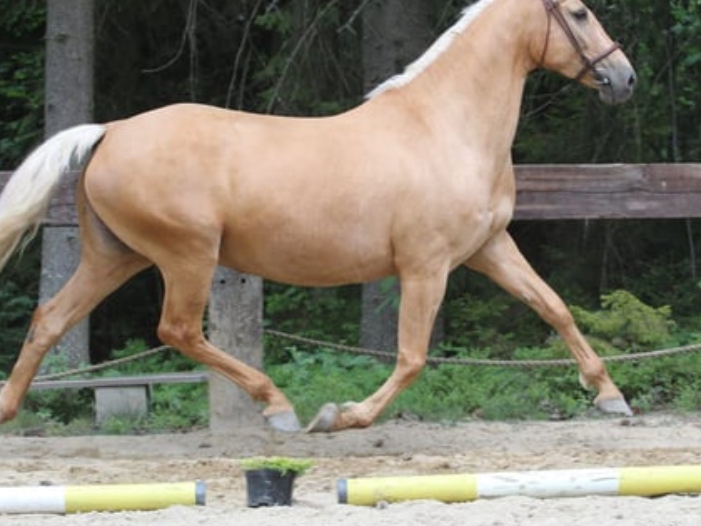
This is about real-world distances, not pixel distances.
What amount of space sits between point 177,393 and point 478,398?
7.21 ft

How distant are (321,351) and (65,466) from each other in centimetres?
709

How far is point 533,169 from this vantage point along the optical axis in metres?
15.3

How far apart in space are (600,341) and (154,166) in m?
5.02

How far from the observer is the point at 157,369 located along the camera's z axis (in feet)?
68.1

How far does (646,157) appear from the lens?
23.1 meters

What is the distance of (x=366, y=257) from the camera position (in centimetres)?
1384

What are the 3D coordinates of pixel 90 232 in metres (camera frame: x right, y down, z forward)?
(-1.23, -0.14, 13.87)

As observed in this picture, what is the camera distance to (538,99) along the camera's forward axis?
23837 millimetres

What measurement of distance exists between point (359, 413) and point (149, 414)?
3.52 metres

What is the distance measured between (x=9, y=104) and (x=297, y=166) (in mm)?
11868

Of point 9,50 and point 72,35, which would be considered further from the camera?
point 9,50

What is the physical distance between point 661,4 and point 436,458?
10.6 meters

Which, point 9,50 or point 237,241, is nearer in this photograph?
point 237,241

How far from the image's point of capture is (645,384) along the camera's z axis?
17.3m

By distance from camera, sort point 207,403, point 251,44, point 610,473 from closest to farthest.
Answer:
point 610,473 → point 207,403 → point 251,44

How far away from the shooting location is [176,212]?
13290 mm

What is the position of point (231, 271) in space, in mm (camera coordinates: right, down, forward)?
(-612, 43, 14943)

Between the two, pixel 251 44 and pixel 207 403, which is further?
pixel 251 44

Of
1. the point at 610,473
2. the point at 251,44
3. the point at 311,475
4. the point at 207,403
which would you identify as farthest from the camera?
the point at 251,44

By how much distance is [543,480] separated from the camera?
33.3 ft

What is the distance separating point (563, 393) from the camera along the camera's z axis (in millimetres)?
17175

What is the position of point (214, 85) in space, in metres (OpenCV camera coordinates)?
(-1.19, -1.54, 25.40)
